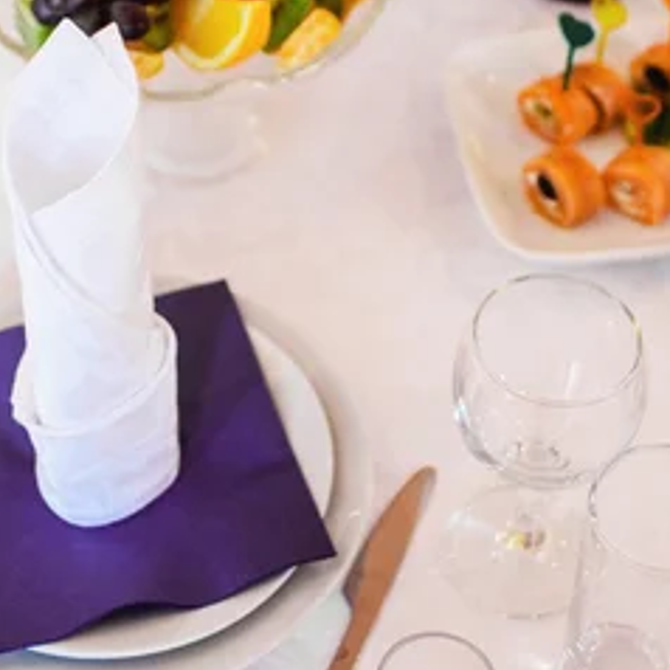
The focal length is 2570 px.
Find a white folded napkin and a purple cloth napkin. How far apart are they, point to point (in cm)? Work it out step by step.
White folded napkin: at (88, 285), depth ≈ 111.3 cm
Purple cloth napkin: at (111, 561), depth ≈ 118.1 cm
Offset across the image ≈ 13.2 cm
Depth offset = 118.1 − 111.3 = 6.8 cm
Straight-line distance = √(offset across the image² + depth offset²) = √(13.2² + 6.8²) = 14.8 cm
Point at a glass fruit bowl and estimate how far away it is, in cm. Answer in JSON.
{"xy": [209, 97], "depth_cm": 134.7}
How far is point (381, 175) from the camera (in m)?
1.442
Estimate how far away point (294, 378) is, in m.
1.274
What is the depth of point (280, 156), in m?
1.454
